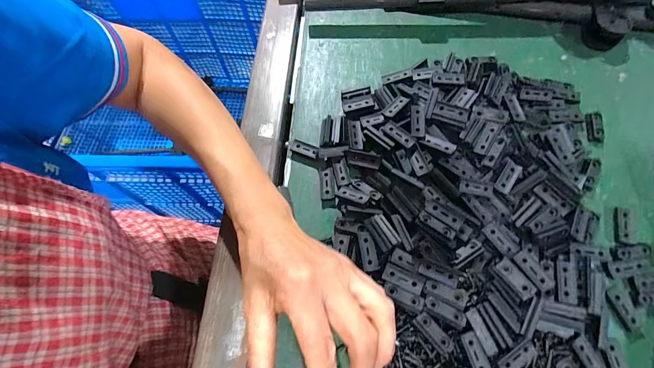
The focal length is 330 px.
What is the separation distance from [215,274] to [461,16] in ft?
1.433

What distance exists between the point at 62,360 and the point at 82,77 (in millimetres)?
201

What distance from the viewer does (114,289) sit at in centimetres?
25.7

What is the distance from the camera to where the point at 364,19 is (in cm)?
44.4

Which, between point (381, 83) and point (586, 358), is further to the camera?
point (381, 83)

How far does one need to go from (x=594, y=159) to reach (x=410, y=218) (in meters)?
0.204

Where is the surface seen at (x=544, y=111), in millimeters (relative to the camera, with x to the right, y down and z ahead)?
(238, -80, 358)

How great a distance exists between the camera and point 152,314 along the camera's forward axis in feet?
1.168

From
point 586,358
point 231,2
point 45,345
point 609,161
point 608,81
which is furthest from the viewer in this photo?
point 231,2

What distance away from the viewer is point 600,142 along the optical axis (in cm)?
34.5

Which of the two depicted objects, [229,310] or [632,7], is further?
[632,7]

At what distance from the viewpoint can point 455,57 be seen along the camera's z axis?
39.2 centimetres

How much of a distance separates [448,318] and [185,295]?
0.304 meters

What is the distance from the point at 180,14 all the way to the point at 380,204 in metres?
1.108

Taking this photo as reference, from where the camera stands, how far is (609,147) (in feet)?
1.130

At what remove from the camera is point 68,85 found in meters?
0.245

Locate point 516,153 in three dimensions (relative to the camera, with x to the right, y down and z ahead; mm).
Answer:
(192, -31, 331)

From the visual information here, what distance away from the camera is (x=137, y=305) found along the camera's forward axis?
12.04 inches

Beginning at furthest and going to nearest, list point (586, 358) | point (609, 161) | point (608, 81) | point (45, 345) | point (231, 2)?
point (231, 2), point (608, 81), point (609, 161), point (586, 358), point (45, 345)

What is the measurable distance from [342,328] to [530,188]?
0.230 meters

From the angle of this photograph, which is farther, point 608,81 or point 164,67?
point 608,81

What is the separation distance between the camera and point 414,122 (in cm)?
33.9

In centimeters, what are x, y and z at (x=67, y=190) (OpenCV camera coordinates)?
(-18.7, 0.5, 23.5)
